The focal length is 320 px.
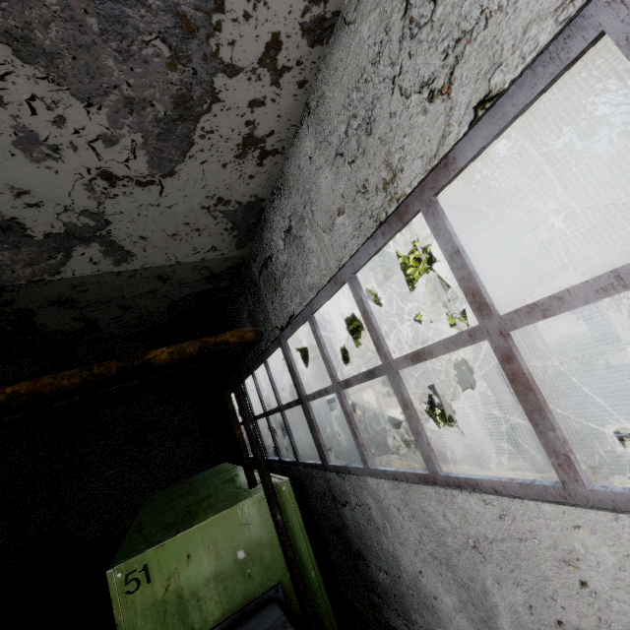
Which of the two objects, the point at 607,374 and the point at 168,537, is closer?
the point at 168,537

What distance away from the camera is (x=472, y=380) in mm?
19688

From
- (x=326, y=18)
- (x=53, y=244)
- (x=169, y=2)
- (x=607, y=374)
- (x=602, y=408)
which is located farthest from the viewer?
(x=607, y=374)

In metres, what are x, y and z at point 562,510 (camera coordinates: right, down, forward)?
(1.66, 1.31, 2.11)

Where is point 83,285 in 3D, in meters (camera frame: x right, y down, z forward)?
(-3.91, -0.49, 5.31)

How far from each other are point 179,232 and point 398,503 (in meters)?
4.85

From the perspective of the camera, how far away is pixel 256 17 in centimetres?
264

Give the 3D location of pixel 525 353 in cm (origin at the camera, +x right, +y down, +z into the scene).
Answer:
(149, 28, 224)

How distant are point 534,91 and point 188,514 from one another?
5.52 meters

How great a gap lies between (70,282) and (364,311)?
479 cm

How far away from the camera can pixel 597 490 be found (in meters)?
1.95

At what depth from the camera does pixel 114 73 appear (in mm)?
2646

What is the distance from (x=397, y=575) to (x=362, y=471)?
1.32 metres

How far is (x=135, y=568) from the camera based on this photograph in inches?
127

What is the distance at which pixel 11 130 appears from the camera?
2762 millimetres

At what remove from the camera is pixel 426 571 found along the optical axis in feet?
11.6

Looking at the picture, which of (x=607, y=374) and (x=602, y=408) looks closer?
(x=602, y=408)

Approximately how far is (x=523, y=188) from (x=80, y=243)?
9.39 metres

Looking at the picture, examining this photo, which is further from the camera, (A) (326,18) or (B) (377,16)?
(A) (326,18)

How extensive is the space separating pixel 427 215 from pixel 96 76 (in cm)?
297

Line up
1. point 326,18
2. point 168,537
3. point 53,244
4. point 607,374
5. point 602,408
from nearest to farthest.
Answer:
point 326,18 → point 168,537 → point 53,244 → point 602,408 → point 607,374

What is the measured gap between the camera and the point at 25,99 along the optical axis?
8.50 feet

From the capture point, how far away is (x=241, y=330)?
2.54 meters
